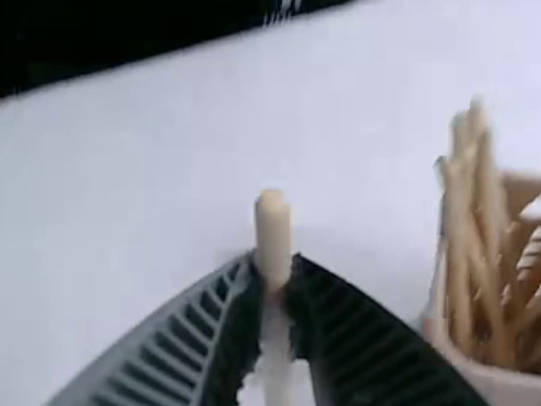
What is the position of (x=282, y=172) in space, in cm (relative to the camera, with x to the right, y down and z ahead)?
(0.8, -2.0, 42.8)

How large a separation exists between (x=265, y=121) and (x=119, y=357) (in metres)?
0.355

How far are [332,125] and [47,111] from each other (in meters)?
0.205

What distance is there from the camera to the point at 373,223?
0.403 meters

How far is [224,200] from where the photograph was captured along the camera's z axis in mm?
425

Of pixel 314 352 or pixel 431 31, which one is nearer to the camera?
pixel 314 352

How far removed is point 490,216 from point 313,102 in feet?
0.750

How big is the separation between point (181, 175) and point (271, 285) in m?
0.316

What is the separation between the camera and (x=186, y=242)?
416 mm

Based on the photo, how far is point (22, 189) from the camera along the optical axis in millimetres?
451

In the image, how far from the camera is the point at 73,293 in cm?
41.3

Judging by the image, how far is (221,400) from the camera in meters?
0.100

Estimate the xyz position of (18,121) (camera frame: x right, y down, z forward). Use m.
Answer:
(-0.179, -0.058, 0.476)

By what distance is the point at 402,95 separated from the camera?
439mm

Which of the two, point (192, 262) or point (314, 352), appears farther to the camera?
point (192, 262)

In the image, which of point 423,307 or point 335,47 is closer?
point 423,307

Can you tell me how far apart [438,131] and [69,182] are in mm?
248

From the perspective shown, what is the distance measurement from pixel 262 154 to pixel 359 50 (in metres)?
0.107

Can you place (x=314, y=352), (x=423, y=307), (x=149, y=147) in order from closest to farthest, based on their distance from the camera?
(x=314, y=352) → (x=423, y=307) → (x=149, y=147)

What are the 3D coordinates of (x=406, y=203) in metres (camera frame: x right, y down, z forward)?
(0.085, 0.000, 0.405)

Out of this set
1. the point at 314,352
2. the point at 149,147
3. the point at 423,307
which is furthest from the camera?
the point at 149,147

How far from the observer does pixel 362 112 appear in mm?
438

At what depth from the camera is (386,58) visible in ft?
1.490
